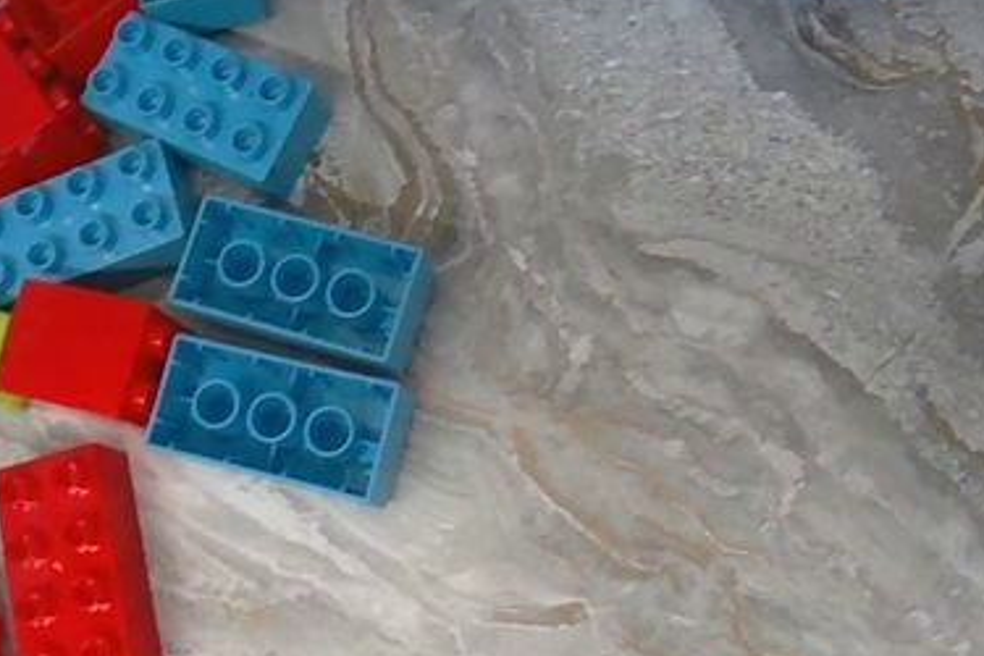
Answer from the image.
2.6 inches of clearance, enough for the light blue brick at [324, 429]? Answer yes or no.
Yes.
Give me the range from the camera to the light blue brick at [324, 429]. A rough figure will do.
11 inches.
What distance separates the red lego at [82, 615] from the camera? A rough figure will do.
11 inches.
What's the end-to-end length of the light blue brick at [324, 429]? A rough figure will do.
3 inches.
